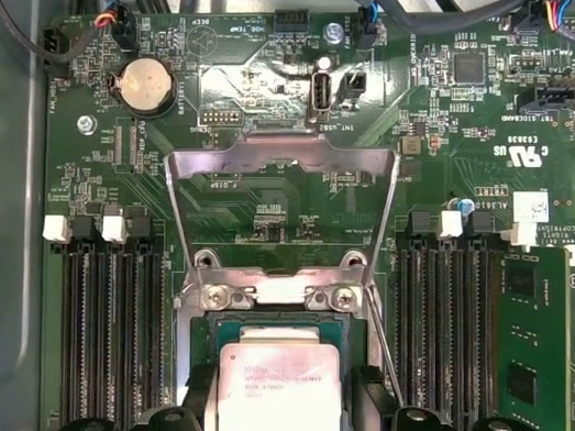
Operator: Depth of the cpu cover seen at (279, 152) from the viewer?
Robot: About 6.5 inches
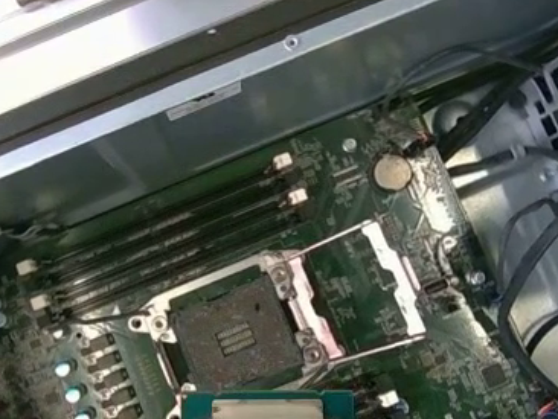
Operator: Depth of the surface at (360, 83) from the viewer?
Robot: About 11.8 inches
